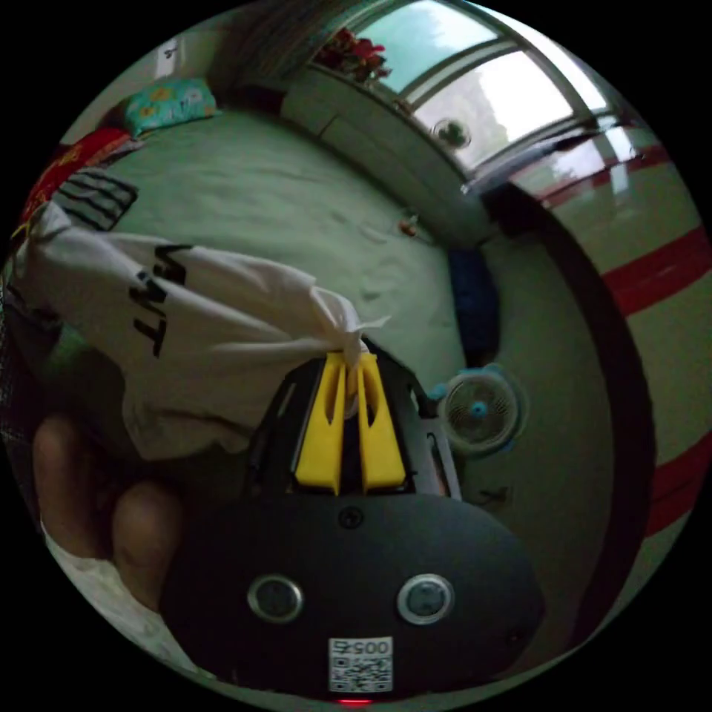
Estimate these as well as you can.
### Range to the point at (478, 449)?
Depth: 24.9 inches.

### What's the as-the-crow-flies distance from the point at (195, 486) to the point at (211, 498)?
About 1.6 inches apart.

### Compare the point at (343, 265) with the point at (211, 498): which one is closer to the camera?
That would be the point at (211, 498).

### Camera distance of the point at (190, 485)?
Depth: 11.5 inches.

### Does the point at (461, 322) fall at a range of less than 30 inches from the camera? (yes/no)
No.

### Which one is more distant from the lens: the point at (497, 292) or the point at (195, 486)?
The point at (497, 292) lies farther out.

### If I drew a straight line from the point at (497, 292) to the point at (461, 322), how long would it be?
Around 16.9 inches, point to point.

